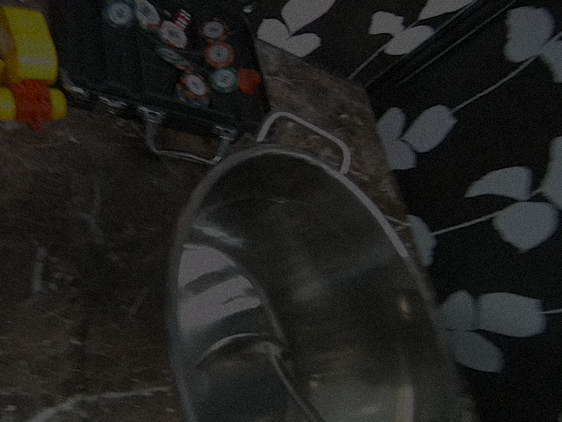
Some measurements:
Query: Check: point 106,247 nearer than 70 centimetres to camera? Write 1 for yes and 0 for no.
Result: 1
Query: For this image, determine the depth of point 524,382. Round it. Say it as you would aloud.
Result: Seventy-six centimetres.
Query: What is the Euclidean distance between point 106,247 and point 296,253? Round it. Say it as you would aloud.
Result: Nineteen centimetres.
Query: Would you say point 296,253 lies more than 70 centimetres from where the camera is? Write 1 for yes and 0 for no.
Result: 0
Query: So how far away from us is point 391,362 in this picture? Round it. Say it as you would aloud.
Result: Thirty-six centimetres.
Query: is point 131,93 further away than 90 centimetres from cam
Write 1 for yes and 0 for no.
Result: 0
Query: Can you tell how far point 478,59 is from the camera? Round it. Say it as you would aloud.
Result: Eighty-five centimetres.
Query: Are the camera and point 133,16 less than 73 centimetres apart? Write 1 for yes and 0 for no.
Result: 1
